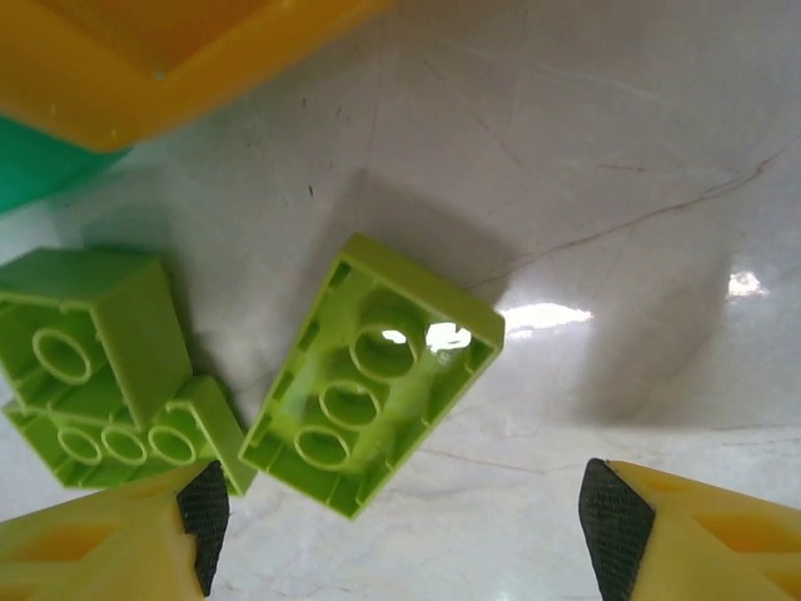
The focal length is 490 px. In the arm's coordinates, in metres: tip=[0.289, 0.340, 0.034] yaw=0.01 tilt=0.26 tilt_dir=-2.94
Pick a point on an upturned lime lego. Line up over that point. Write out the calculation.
Upturned lime lego: at (369, 377)
Spot straight below the gripper: (412, 454)
Gap right in the picture ≈ -0.008 m
Gap up in the picture ≈ 0.018 m
Picture right, in the arm's axes = (cos(yaw), sin(yaw)) = (cos(0.01), sin(0.01)) = (1.000, 0.010)
Picture up, in the arm's axes = (-sin(yaw), cos(yaw)) = (-0.010, 1.000)
Move = gap right * picture right + gap up * picture up = -0.008 * (1.000, 0.010) + 0.018 * (-0.010, 1.000) = (-0.008, 0.018) m
New position = tip + move = (0.289, 0.340) + (-0.008, 0.018) = (0.281, 0.358) m
Distance to move = sqrt((-0.008)^2 + 0.018^2) = 0.01970 m
Lined up to begin with (within 0.02 m)? 0.01970 < 0.02, so yes
